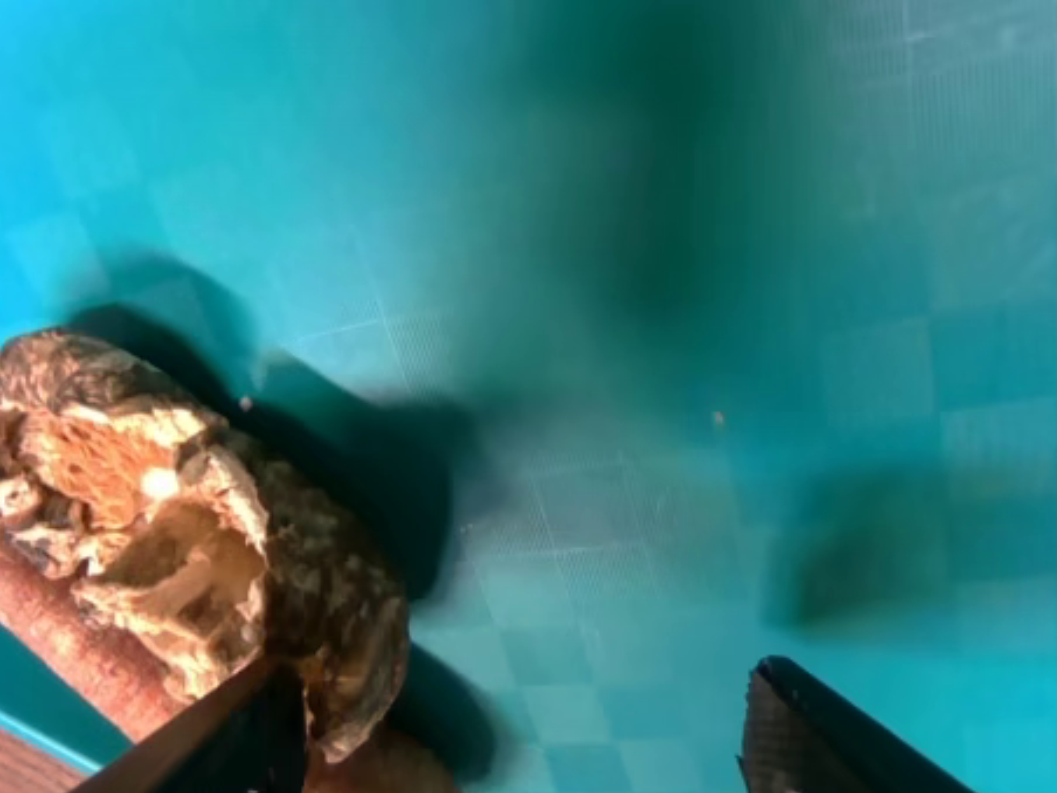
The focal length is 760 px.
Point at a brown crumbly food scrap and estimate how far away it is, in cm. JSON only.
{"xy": [209, 550], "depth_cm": 9.5}
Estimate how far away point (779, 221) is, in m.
0.083
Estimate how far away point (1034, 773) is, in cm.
10.9
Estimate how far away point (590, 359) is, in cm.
9.4
